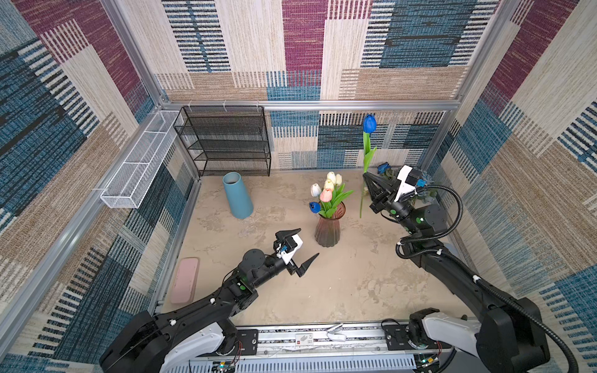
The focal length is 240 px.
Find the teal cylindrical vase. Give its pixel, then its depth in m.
(240, 202), 0.974 m
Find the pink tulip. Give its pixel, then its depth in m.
(326, 195), 0.733 m
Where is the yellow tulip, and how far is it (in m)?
(328, 184), 0.747 m
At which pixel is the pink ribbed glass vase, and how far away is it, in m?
(328, 231), 0.967 m
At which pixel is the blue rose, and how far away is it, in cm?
(383, 167), 119.5 cm
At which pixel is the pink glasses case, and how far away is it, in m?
(187, 270), 0.874 m
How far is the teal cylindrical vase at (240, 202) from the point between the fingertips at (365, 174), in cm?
53.9
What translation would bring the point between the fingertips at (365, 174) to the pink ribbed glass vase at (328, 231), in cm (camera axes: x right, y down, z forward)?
-7.2, 20.9, 29.8
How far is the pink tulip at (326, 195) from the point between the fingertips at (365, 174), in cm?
13.7
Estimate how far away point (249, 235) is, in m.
1.000
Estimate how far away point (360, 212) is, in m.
0.739
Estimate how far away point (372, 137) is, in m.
1.152
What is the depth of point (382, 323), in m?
0.767
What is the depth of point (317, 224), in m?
0.946
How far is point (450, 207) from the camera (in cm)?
108.0
